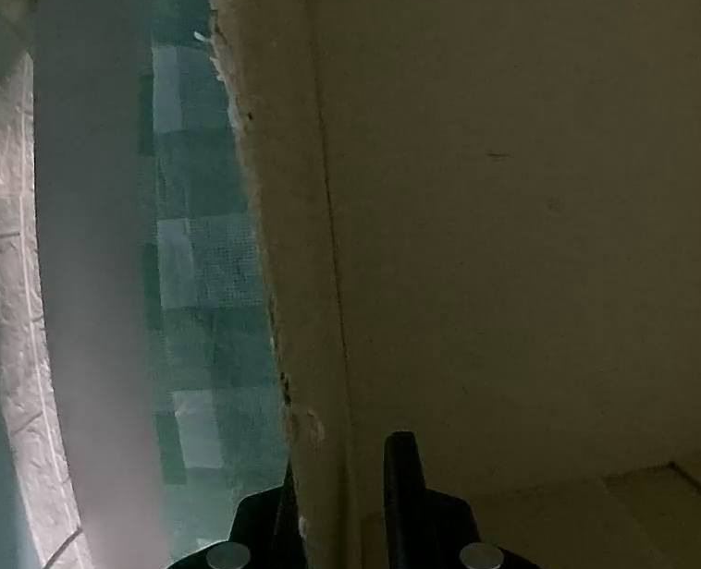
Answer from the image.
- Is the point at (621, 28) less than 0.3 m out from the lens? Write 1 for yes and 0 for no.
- 1
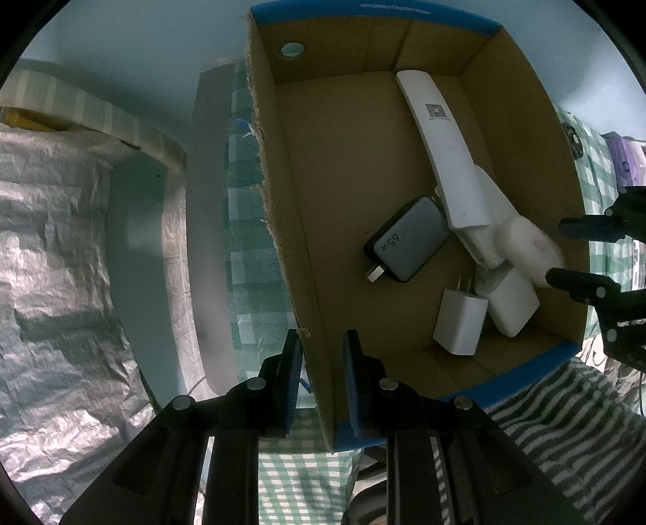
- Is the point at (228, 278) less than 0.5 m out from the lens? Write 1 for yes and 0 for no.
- 1
